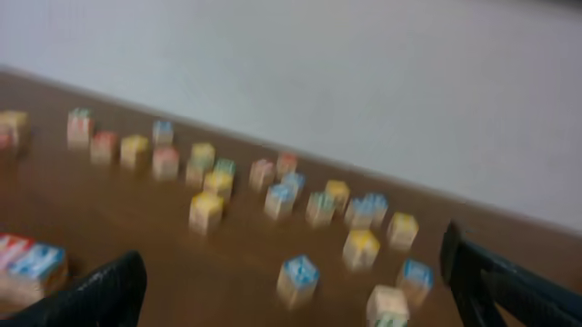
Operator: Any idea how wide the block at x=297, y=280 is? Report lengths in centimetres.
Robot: 4.8 cm
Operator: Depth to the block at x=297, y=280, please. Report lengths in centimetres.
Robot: 28.8 cm, roughly.
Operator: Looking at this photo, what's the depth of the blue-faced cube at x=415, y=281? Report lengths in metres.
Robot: The depth is 0.325 m.
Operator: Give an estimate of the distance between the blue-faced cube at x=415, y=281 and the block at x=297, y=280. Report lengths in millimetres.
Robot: Looks like 137 mm.
